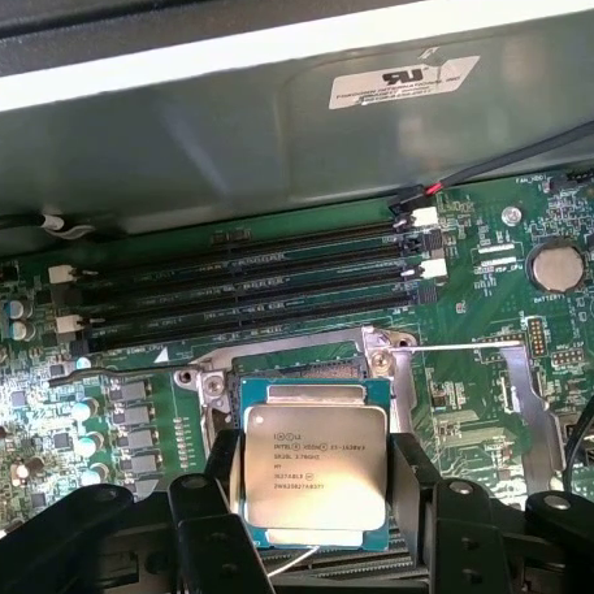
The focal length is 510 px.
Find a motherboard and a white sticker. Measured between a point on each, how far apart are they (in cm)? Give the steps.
Motherboard: pixel (90, 361), depth ≈ 21.6 cm
White sticker: pixel (417, 81), depth ≈ 11.1 cm
Gap in the image plane ≈ 13.1 cm
Depth gap = 21.6 − 11.1 = 10.5 cm
Total distance = √(gap in the image plane² + depth gap²) = √(13.1² + 10.5²) = 16.8 cm
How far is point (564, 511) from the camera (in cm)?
9.5
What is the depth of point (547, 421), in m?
0.150
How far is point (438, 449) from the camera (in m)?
0.215
